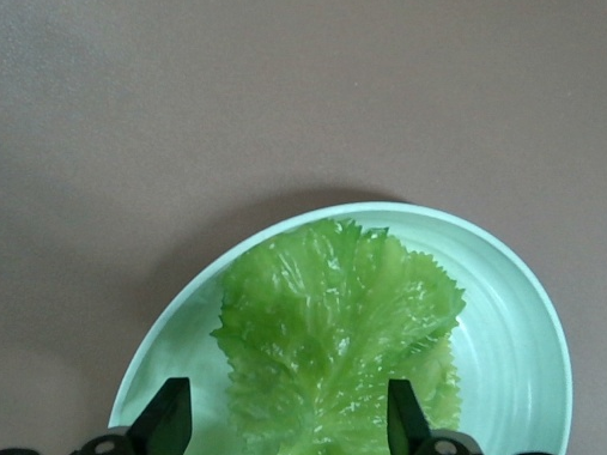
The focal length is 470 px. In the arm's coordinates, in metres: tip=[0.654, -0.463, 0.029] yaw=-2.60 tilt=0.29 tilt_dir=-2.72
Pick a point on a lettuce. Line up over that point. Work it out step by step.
Lettuce: at (338, 343)
Spot straight below the gripper: (288, 415)
Gap right in the image ≈ 0.017 m
Gap up in the image ≈ 0.027 m
Image right, in the arm's axes = (cos(yaw), sin(yaw)) = (cos(-2.60), sin(-2.60)) = (-0.857, -0.516)
Image up, in the arm's axes = (-sin(yaw), cos(yaw)) = (0.516, -0.857)
Move = gap right × image right + gap up × image up = 0.017 × (-0.857, -0.516) + 0.027 × (0.516, -0.857) = (-0.001, -0.032) m
New position = tip + move = (0.654, -0.463) + (-0.001, -0.032) = (0.653, -0.495) m
Distance to move = √((-0.001)² + (-0.032)²) = 0.032 m
Lined up to begin with (within 0.02 m)? 0.032 ≥ 0.02, so no
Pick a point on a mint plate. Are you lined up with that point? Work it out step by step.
Mint plate: at (517, 343)
Spot straight below the gripper: (288, 415)
Gap right in the image ≈ 0.111 m
Gap up in the image ≈ 0.008 m
Image right, in the arm's axes = (cos(yaw), sin(yaw)) = (cos(-2.60), sin(-2.60)) = (-0.857, -0.516)
Image up, in the arm's axes = (-sin(yaw), cos(yaw)) = (0.516, -0.857)
Move = gap right × image right + gap up × image up = 0.111 × (-0.857, -0.516) + 0.008 × (0.516, -0.857) = (-0.091, -0.064) m
New position = tip + move = (0.654, -0.463) + (-0.091, -0.064) = (0.563, -0.527) m
Distance to move = √((-0.091)² + (-0.064)²) = 0.111 m
Lined up (within 0.02 m)? 0.111 ≥ 0.02, so no
